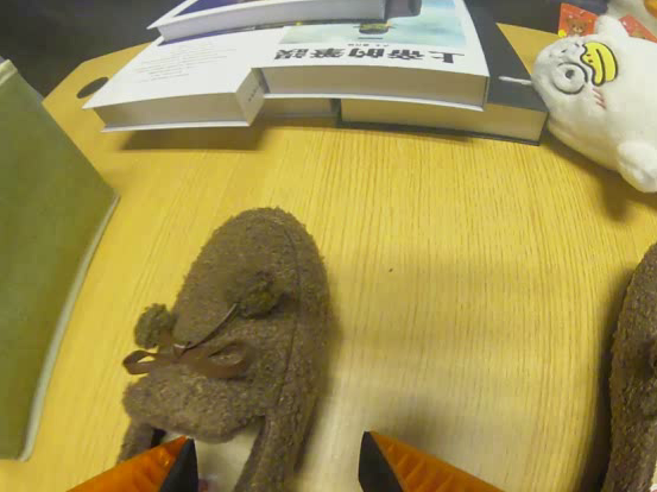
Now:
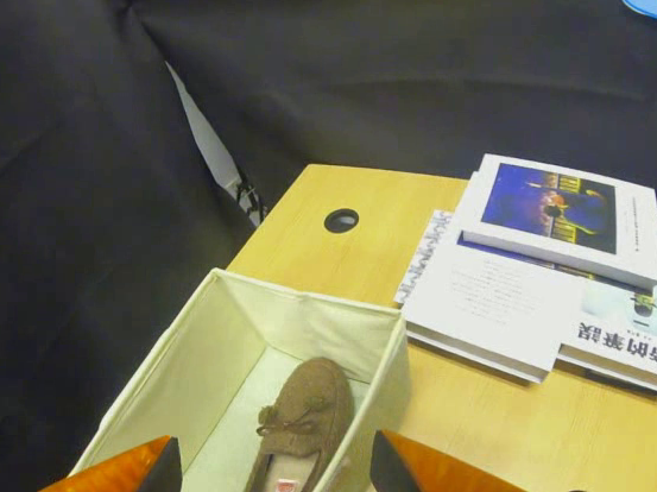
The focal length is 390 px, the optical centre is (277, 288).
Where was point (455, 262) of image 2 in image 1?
[148, 56]
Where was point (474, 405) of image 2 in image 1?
[186, 185]
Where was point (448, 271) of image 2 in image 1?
[138, 64]
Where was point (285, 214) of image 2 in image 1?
[50, 100]
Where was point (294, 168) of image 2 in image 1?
[65, 67]
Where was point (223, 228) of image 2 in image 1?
hidden
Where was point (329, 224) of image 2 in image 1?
[81, 93]
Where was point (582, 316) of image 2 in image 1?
[283, 46]
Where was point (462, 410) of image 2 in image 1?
[172, 193]
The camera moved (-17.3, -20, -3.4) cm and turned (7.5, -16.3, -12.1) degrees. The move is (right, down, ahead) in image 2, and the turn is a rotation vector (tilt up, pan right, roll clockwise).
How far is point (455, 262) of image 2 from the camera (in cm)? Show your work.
Match in image 1: (148, 56)
Lens distortion: too large to triangulate
Estimated depth ~ 39.6 cm
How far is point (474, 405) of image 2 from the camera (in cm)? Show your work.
Match in image 1: (186, 185)
Lens distortion: too large to triangulate
Estimated depth ~ 35.3 cm
